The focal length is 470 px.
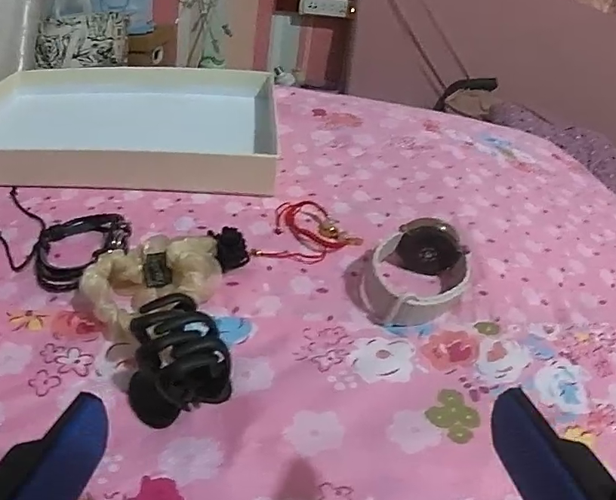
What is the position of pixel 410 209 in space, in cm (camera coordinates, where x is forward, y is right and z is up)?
(36.8, 8.2, 3.3)

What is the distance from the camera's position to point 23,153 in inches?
12.19

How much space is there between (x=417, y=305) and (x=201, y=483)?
0.147 meters

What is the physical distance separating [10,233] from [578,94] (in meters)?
1.699

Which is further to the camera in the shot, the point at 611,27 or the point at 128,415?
the point at 611,27

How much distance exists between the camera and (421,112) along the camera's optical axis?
1.869ft

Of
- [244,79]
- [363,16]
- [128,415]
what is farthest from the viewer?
[363,16]

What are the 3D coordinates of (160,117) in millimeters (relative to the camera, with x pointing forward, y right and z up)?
(463, -156, 142)

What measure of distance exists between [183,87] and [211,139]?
0.142m

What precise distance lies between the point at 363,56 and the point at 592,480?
1.362m

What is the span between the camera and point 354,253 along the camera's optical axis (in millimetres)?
313

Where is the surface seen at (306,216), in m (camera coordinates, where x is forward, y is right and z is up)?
(0.345, -0.001, 0.025)

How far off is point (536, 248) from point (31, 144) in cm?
46.4

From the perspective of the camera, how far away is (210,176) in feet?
1.122

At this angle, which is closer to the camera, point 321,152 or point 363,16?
point 321,152

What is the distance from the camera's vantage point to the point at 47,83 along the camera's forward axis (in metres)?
0.495

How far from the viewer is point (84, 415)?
0.092 meters

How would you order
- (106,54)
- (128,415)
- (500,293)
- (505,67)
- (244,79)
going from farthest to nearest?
(505,67), (106,54), (244,79), (500,293), (128,415)

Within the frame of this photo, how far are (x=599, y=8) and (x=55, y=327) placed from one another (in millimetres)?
1896

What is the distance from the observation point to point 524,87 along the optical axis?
1362 millimetres

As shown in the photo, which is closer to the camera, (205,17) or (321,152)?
(321,152)

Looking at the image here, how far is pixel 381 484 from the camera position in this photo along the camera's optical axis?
17.5 cm

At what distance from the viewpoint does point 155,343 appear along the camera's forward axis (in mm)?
170
